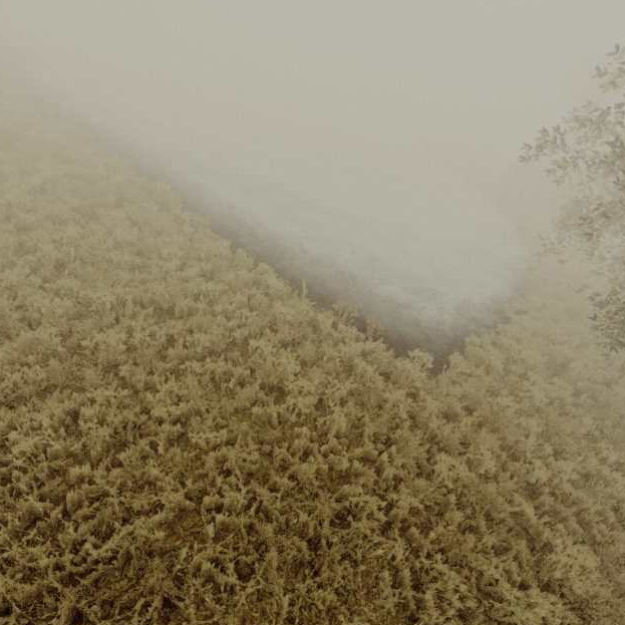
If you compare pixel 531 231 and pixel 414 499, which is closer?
pixel 414 499

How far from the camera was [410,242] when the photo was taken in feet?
49.0

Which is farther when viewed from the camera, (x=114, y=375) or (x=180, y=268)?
(x=180, y=268)

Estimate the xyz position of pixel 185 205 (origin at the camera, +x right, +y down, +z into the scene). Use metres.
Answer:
(-4.52, -3.82, 11.44)

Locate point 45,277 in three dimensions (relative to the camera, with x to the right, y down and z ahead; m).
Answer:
(-5.66, -0.75, 6.87)

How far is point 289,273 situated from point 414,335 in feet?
13.2

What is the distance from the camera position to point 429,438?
5.72 meters

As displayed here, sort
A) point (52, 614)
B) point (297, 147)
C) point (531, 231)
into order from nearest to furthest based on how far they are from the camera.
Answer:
point (52, 614) → point (531, 231) → point (297, 147)

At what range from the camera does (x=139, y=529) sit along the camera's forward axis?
374 centimetres

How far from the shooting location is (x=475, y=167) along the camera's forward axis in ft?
114

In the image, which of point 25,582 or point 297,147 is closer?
point 25,582

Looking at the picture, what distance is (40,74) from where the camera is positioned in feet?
68.9

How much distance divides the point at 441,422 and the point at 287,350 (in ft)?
11.0

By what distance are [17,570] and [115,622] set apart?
1168 millimetres

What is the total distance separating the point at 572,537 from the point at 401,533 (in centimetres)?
313

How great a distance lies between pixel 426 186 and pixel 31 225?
25983 millimetres

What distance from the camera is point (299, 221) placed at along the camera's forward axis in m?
13.2

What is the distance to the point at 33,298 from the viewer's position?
6.04 meters

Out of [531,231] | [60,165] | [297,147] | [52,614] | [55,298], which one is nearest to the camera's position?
[52,614]

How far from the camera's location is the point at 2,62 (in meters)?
20.6
